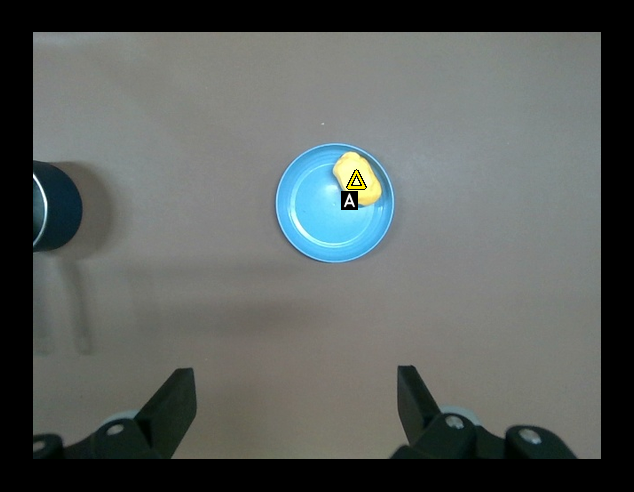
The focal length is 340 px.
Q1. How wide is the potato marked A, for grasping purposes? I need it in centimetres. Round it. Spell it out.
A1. Five centimetres

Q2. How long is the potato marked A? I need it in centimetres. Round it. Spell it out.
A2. Nine centimetres

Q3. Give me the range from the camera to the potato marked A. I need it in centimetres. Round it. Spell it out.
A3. Fifty-five centimetres

